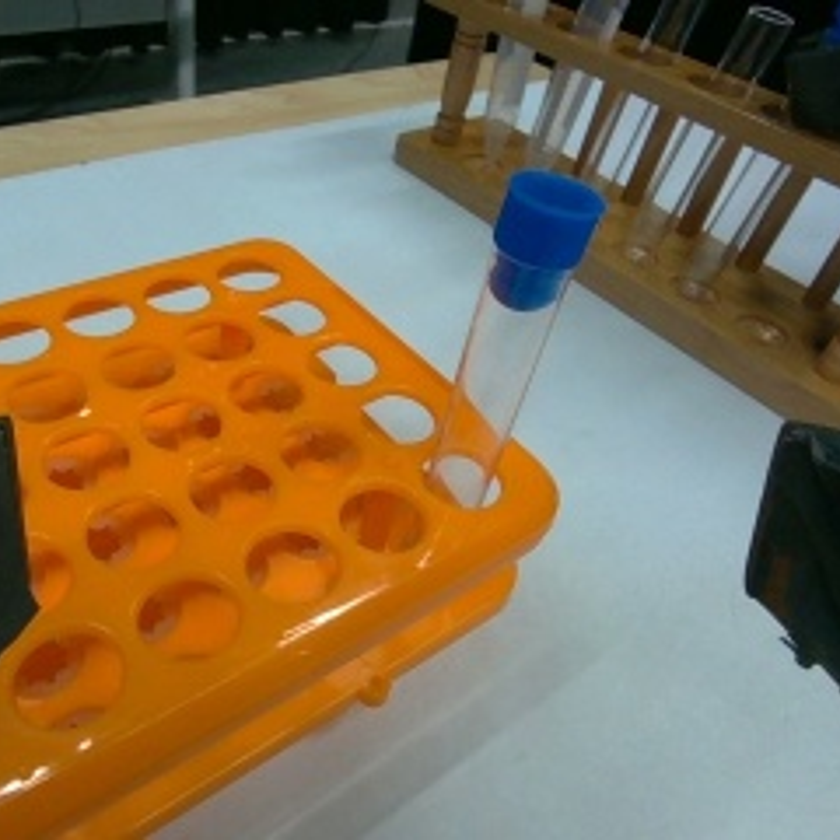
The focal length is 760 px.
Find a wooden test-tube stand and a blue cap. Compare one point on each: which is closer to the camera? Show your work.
Wooden test-tube stand: pixel (817, 358), depth ≈ 27.7 cm
Blue cap: pixel (554, 208), depth ≈ 12.0 cm
Compare the depths: 12.0 < 27.7
Answer: blue cap
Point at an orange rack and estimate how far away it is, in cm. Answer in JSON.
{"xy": [260, 568], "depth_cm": 15.0}
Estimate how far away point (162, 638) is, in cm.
14.0
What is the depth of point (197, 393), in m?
0.178
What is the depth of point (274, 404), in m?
0.185
